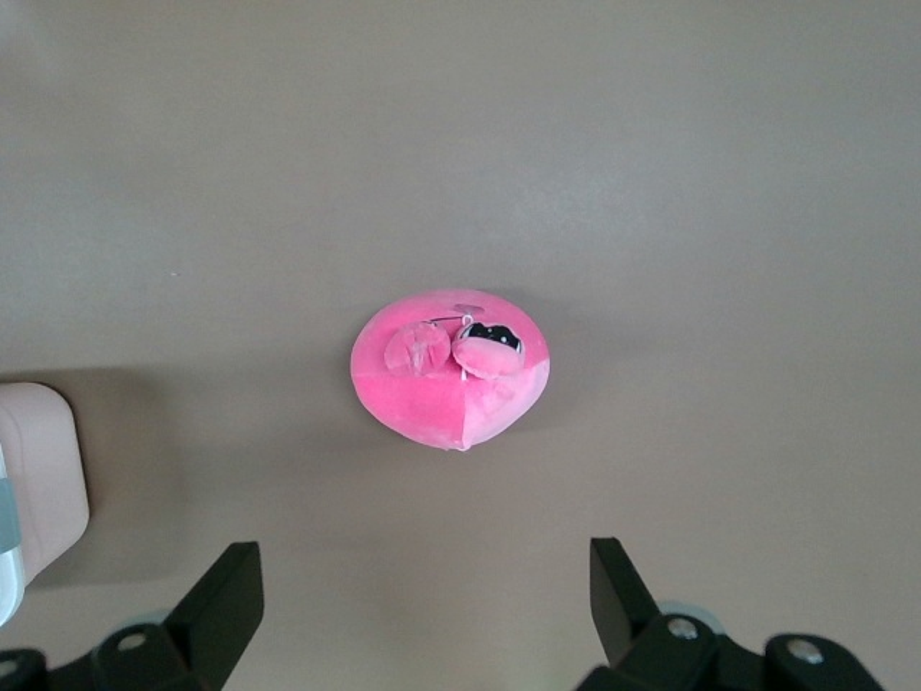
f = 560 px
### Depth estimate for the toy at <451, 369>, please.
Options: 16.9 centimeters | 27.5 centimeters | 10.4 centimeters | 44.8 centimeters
44.8 centimeters

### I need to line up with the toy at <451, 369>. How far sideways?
Right: 0.3 centimeters.

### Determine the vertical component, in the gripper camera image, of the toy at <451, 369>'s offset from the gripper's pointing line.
Up: 0.9 centimeters.

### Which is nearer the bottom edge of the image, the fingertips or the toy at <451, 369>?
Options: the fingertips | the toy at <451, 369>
the fingertips

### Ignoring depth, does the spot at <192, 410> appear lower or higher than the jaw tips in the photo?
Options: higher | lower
higher

